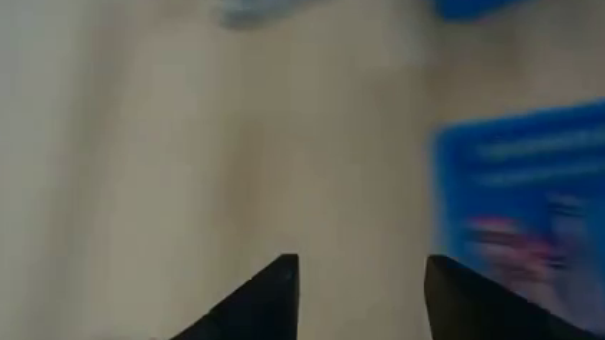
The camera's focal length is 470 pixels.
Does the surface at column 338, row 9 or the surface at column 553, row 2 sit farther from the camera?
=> Measured from the camera, the farther of the surface at column 338, row 9 and the surface at column 553, row 2 is the surface at column 338, row 9.
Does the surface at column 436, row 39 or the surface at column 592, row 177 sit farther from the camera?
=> Measured from the camera, the farther of the surface at column 436, row 39 and the surface at column 592, row 177 is the surface at column 436, row 39.
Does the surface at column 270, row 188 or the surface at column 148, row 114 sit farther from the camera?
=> Measured from the camera, the farther of the surface at column 270, row 188 and the surface at column 148, row 114 is the surface at column 148, row 114.
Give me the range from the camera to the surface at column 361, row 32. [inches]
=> From the viewpoint of this photo, the surface at column 361, row 32 is 12.2 inches away.
